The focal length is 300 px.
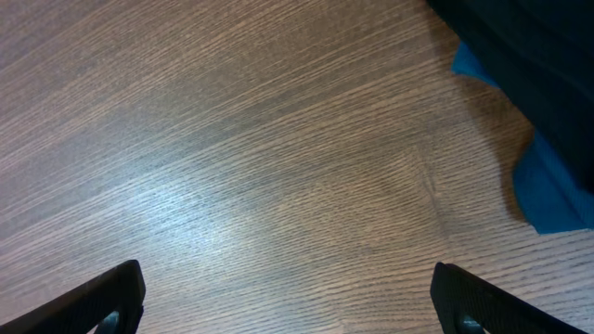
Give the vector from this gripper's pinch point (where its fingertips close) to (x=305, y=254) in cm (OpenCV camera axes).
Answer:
(0.8, 2.3, 10.1)

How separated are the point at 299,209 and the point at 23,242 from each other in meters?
0.25

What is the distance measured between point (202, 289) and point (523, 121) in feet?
0.75

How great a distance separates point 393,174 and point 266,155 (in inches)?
3.20

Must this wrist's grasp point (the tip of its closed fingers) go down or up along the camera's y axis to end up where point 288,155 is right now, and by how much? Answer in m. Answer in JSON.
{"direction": "up", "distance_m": 0.042}

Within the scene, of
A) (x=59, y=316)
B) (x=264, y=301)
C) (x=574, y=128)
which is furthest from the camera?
(x=264, y=301)

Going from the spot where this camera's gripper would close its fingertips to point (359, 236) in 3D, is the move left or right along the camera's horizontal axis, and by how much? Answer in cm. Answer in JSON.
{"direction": "right", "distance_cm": 4.1}

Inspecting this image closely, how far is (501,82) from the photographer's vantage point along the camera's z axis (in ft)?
0.49

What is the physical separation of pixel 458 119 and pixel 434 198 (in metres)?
0.05

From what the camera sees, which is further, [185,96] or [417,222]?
[185,96]

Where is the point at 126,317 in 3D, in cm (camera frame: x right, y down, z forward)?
(-4.7, 4.3, 8.4)

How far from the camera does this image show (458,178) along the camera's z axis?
0.17 meters

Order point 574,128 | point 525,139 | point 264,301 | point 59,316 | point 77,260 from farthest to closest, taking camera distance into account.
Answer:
point 77,260
point 264,301
point 525,139
point 574,128
point 59,316

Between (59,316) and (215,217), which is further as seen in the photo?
(215,217)

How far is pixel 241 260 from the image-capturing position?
0.21 m

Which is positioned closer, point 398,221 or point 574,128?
point 574,128

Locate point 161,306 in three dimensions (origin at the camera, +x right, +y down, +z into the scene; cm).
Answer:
(-10.0, 10.6, 22.5)

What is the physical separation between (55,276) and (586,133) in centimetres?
36.7

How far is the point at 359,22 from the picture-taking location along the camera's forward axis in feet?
0.60

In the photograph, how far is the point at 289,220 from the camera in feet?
0.65

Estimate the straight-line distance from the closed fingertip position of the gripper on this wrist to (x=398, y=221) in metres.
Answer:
0.11

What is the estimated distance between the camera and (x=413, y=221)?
0.585 ft

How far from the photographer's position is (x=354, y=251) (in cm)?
18.8

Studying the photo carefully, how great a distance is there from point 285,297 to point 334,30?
0.575 ft

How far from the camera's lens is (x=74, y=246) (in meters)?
0.24

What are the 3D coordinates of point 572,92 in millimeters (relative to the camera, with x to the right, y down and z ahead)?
(124, -33, 133)

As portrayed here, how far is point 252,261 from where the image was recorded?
205 millimetres
